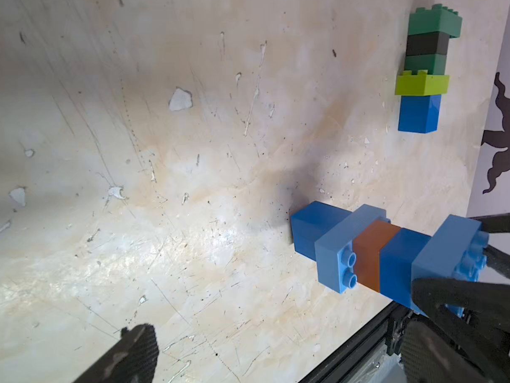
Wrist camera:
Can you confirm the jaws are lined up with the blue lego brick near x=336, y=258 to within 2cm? nope
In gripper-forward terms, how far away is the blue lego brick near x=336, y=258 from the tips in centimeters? Something like 7.8cm.
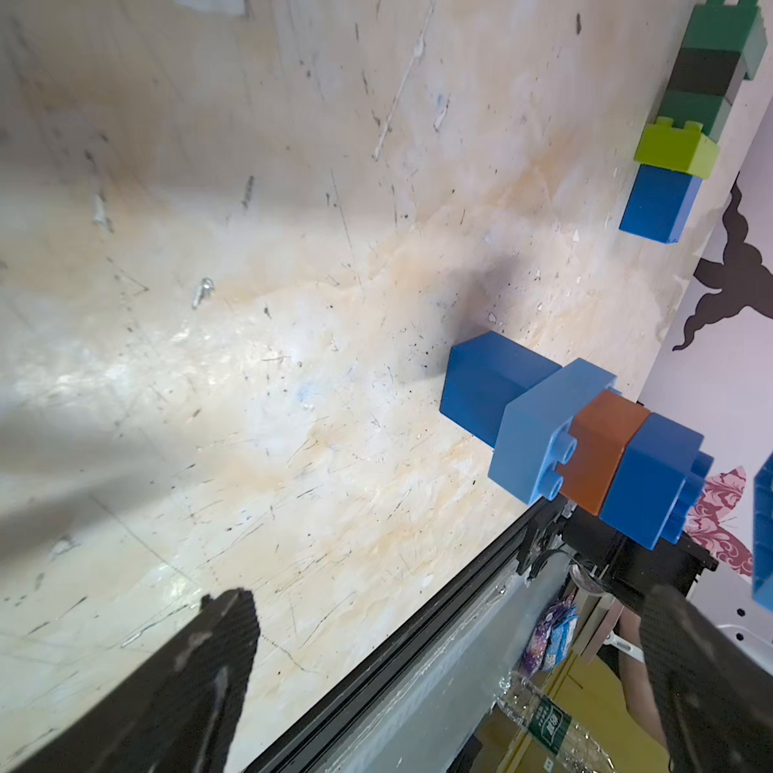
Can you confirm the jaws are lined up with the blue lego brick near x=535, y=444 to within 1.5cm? nope
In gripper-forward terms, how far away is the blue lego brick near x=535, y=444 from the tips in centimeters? Something like 6.0cm.
